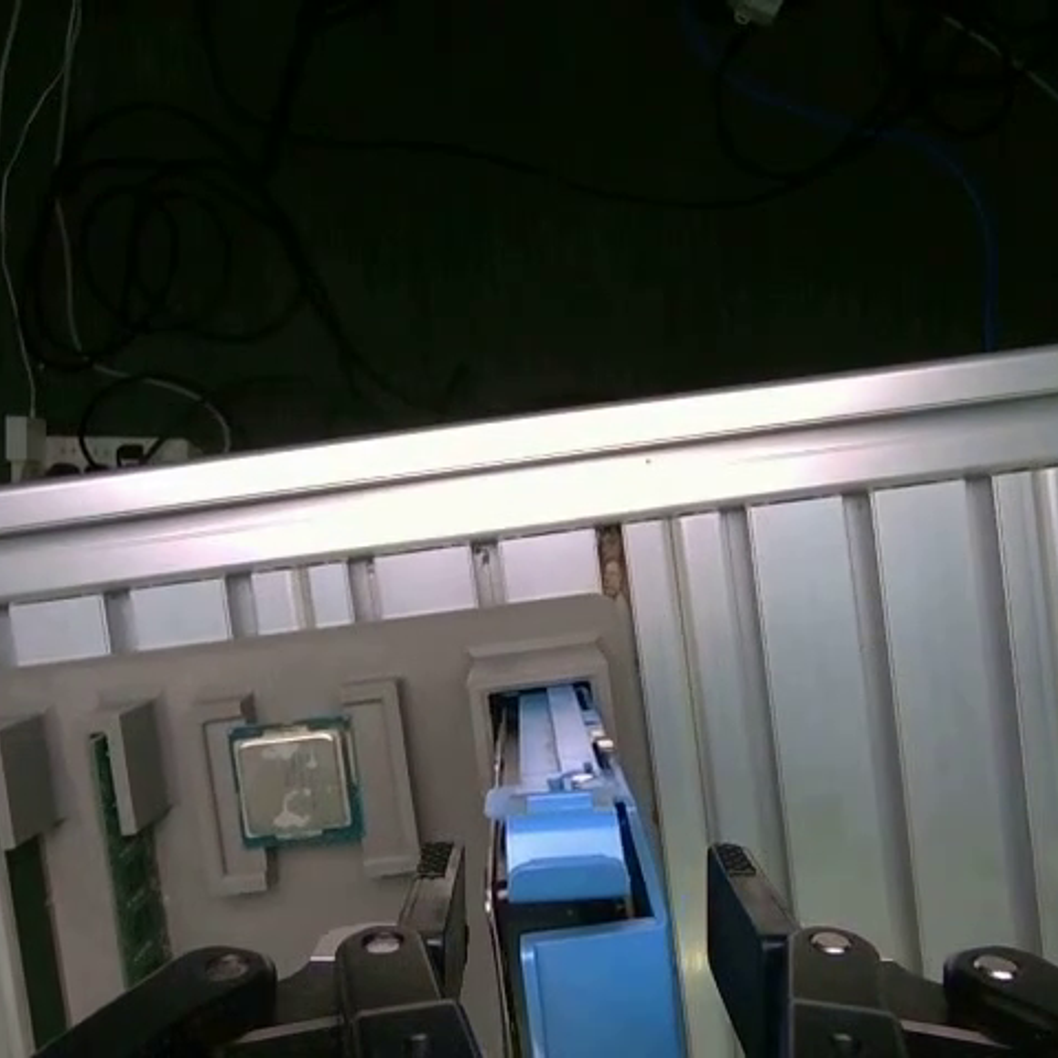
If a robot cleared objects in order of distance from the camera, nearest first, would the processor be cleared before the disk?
No.
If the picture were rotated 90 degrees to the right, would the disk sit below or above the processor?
Below.
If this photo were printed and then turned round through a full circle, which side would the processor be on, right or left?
Left.
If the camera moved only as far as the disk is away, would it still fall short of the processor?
Yes.
